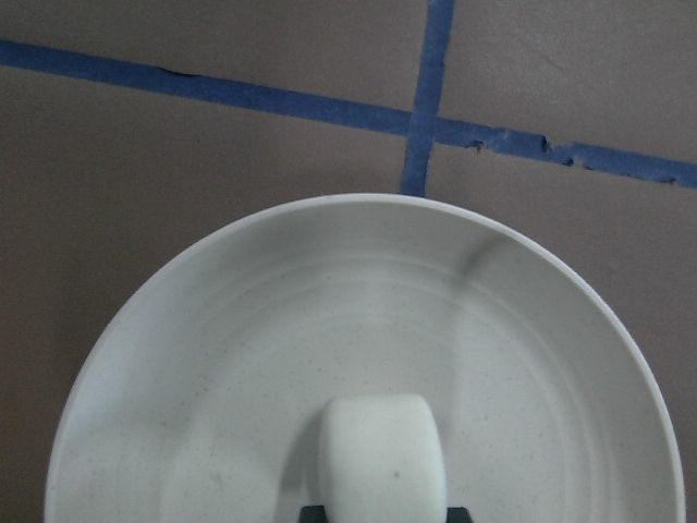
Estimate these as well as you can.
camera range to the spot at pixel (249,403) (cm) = 18.3
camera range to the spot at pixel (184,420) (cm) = 18.0
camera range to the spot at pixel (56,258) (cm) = 18.9
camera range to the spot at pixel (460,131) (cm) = 19.5
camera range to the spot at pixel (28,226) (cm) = 18.9
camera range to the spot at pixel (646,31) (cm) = 20.0
